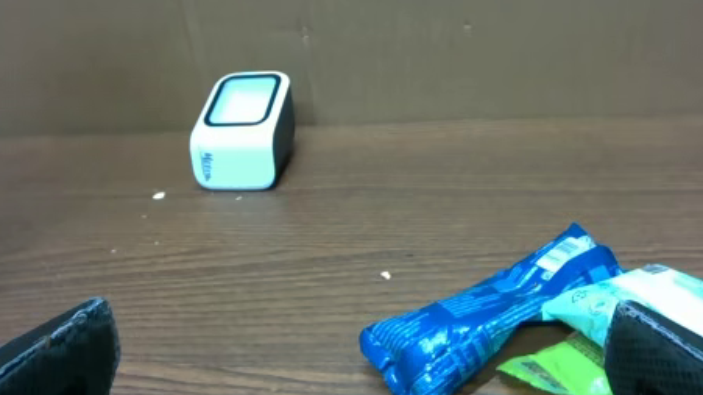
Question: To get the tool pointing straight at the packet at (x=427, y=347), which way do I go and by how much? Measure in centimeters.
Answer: 3.8cm to the right; 15.0cm down

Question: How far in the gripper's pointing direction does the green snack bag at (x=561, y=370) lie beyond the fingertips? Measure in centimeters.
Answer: 13.1cm

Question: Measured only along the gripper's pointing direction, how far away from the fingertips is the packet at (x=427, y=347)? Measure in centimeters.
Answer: 13.7cm

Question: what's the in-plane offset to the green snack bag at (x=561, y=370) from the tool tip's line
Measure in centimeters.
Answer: 11.3cm to the right; 16.1cm down

